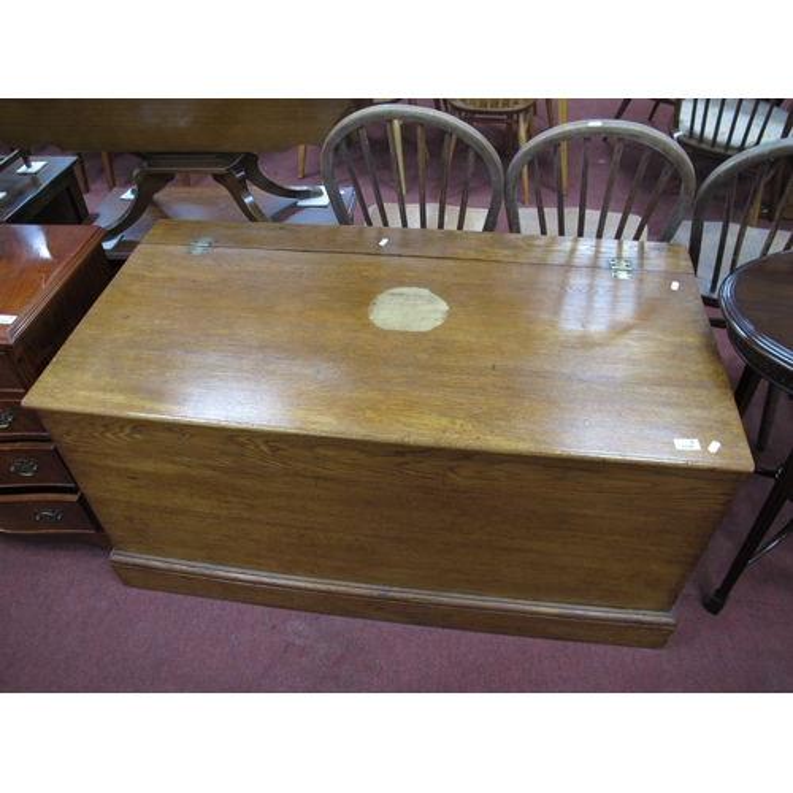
> How long is it, the wooden lid at (406, 381)? Roughly is fine.
1.0 meters
> Which one is closer to the lens, the chair leg at (522, 140) or the wooden lid at (406, 381), in this image?
The wooden lid
